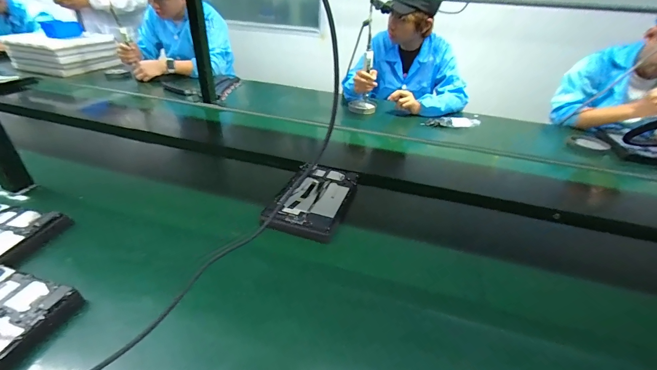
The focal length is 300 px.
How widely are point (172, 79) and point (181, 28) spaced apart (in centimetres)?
30.4

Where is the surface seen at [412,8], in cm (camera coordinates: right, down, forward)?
(31.9, -67.5, 113.0)

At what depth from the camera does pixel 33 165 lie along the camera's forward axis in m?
0.813

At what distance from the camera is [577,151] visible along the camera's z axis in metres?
1.023

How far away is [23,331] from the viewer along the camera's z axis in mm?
387

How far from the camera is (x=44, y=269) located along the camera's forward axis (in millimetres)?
481

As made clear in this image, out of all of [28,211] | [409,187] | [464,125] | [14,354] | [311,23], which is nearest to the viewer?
[14,354]

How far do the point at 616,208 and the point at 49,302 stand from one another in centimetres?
141.0

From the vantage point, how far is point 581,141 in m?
1.083

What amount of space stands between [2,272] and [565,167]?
1335 millimetres

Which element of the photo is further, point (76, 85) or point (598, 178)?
point (76, 85)

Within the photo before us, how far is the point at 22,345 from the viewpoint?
0.379 meters

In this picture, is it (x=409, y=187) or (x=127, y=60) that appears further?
(x=127, y=60)

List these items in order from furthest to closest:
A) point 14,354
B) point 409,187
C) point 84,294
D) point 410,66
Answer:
point 410,66 > point 409,187 > point 84,294 > point 14,354

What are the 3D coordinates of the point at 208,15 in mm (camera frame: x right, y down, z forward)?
(-617, -869, 1516)

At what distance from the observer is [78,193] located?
670mm

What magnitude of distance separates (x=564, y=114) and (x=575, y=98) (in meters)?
0.069

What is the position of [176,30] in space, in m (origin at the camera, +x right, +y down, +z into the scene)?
(-0.816, -0.825, 1.584)

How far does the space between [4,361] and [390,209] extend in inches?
28.43

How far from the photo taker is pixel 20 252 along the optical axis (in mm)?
499

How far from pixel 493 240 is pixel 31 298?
91.0cm

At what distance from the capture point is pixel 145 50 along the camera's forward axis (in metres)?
1.676

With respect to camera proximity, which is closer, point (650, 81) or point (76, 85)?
point (650, 81)
